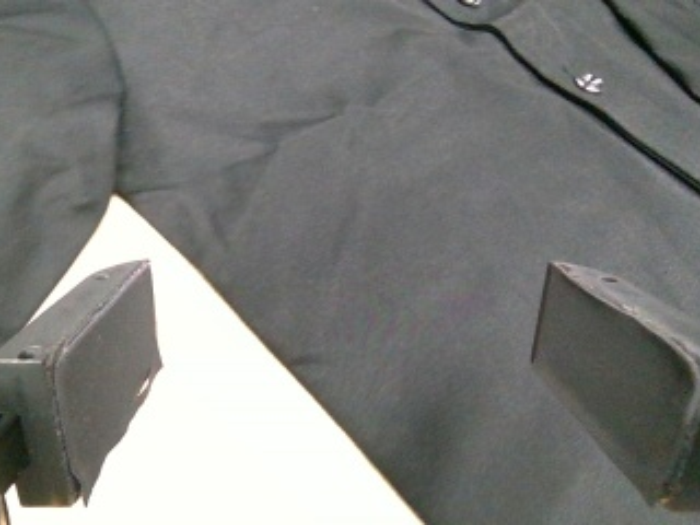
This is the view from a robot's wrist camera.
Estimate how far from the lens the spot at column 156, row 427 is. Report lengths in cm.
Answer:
Roughly 11.0 cm.
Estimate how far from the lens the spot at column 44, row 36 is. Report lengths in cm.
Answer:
Roughly 14.9 cm.
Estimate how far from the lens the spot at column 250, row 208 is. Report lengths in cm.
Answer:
Roughly 14.2 cm.
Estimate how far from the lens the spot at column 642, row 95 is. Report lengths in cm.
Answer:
Roughly 20.4 cm.
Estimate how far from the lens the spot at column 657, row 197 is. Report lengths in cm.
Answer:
Roughly 17.7 cm.
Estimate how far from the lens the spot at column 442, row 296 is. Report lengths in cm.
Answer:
Roughly 14.2 cm.
